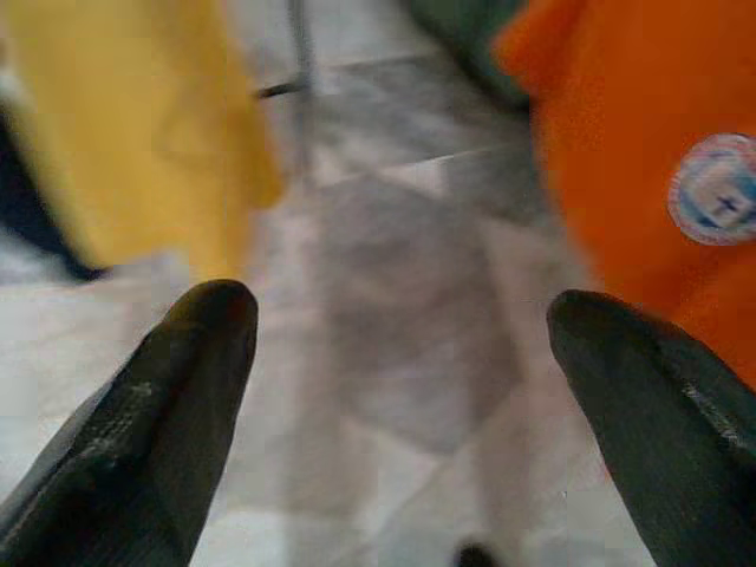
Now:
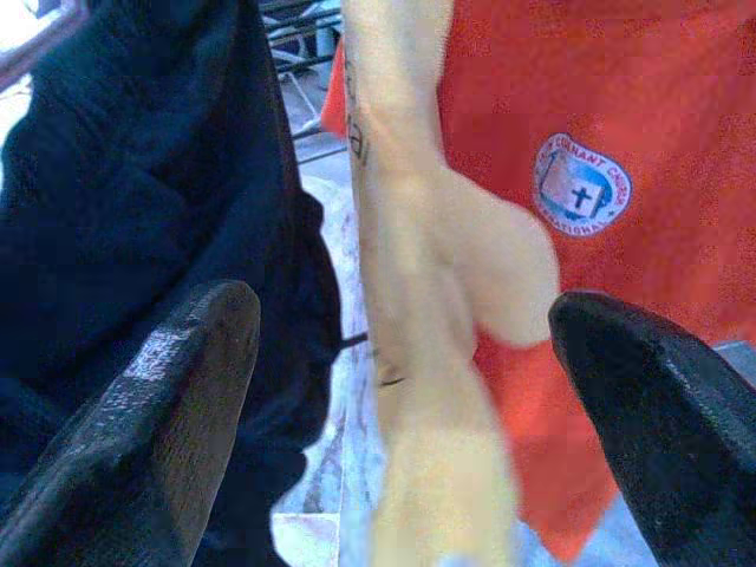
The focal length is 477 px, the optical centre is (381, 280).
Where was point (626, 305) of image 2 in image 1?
on the gripper
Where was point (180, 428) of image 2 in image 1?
on the gripper
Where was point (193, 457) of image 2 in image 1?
on the gripper
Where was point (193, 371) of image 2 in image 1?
on the gripper
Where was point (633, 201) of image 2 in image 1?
out of view
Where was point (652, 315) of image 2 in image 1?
on the gripper
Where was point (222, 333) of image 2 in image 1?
on the gripper
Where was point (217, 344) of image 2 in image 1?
on the gripper
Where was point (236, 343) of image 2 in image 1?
on the gripper
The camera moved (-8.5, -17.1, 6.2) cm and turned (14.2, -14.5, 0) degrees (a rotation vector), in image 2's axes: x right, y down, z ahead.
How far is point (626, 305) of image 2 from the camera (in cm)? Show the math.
In image 1: it moves with the camera, so can't triangulate
Estimated depth ≈ 8.6 cm
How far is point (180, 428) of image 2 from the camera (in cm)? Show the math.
In image 1: it moves with the camera, so can't triangulate
Estimated depth ≈ 6.4 cm
